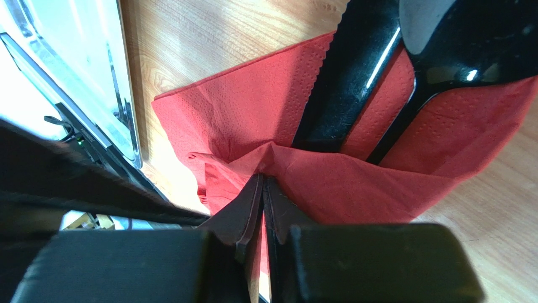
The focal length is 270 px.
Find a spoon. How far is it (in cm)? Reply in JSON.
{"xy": [467, 38], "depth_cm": 6.2}
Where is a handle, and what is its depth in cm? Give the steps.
Position in the image: (353, 82)
Edge pixels: (323, 63), (375, 86)
Size in pixels = √((375 - 323)² + (86 - 63)²) = 57 px
Real size ≈ 1.9 cm
Depth = focal length × real size / size in pixels = 270 × 1.9 / 57 = 9.0 cm
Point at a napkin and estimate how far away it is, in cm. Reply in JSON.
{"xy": [353, 183], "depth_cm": 10.3}
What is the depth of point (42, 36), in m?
0.315
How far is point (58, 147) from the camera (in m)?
0.089
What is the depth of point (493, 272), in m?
0.091
